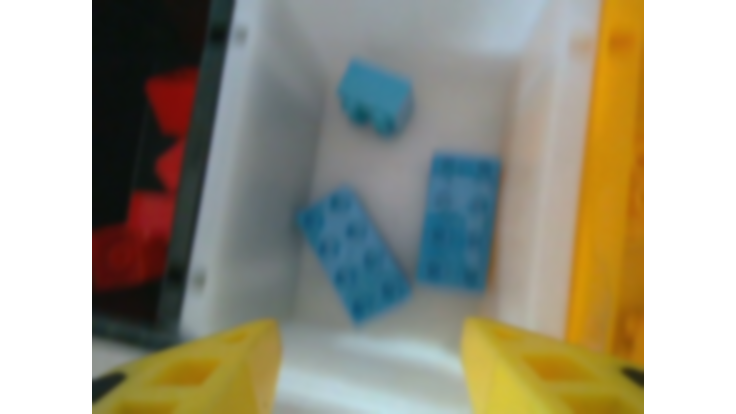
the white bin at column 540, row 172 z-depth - 4.2 inches
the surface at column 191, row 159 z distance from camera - 4.8 inches
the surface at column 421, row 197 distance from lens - 7.1 inches
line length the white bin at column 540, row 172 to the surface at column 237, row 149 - 4.1 inches
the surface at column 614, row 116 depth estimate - 3.7 inches
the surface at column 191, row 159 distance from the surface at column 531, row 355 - 4.7 inches
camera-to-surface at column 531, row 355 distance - 2.7 inches
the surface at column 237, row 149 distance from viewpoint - 4.8 inches
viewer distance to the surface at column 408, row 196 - 7.1 inches
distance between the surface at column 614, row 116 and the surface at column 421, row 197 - 3.8 inches
